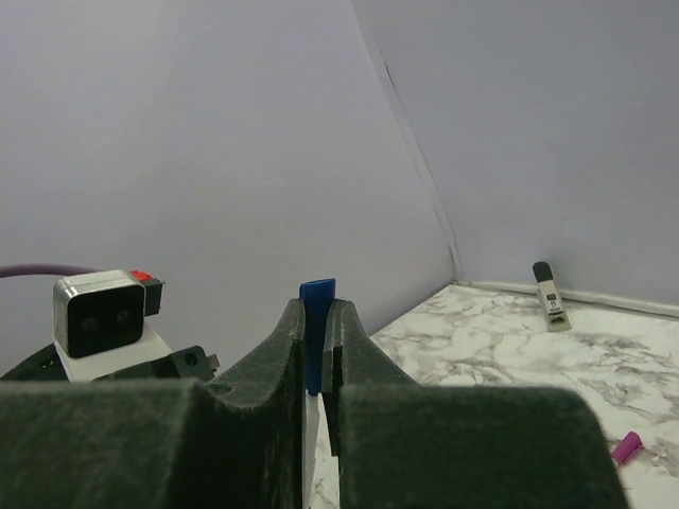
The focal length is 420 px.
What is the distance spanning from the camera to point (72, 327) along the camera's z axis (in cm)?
21.9

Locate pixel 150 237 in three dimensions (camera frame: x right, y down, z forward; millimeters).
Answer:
(-306, -31, 665)

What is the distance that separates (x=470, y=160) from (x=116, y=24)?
63.6 cm

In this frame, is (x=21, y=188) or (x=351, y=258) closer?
(x=21, y=188)

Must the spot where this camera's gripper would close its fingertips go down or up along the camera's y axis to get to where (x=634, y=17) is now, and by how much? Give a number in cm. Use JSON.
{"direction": "up", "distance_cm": 29.8}

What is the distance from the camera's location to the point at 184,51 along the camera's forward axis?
673 millimetres

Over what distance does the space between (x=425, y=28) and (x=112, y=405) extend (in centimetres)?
84.1

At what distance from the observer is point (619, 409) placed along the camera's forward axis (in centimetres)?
46.0

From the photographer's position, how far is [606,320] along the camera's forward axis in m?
0.62

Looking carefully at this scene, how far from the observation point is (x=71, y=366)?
0.733ft

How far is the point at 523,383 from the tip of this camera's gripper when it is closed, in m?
0.50

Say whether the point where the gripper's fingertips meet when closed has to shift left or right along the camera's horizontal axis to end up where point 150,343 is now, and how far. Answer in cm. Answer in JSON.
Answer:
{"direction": "left", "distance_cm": 11.0}

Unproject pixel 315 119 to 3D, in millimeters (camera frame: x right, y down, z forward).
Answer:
(-49, -261, 794)

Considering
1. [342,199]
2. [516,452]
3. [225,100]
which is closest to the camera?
[516,452]

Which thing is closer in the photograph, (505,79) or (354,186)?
(505,79)

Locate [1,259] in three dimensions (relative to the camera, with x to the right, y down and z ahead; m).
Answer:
(-0.474, 0.004, 0.576)

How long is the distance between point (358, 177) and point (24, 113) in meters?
0.55

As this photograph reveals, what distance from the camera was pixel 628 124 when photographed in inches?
21.24

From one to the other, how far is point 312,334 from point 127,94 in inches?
25.94

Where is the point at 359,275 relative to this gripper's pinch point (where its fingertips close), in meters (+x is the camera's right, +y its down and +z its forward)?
(0.043, 0.020, 0.709)

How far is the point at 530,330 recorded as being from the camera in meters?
0.66

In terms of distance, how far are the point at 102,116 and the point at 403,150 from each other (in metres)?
0.56

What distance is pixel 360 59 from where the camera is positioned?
2.762 ft

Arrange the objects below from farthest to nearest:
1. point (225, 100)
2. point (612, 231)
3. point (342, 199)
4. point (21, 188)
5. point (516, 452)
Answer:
point (342, 199), point (225, 100), point (612, 231), point (21, 188), point (516, 452)

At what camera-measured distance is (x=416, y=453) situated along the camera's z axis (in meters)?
0.03

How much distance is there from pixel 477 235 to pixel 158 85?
2.145ft

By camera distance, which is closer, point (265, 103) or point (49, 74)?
point (49, 74)
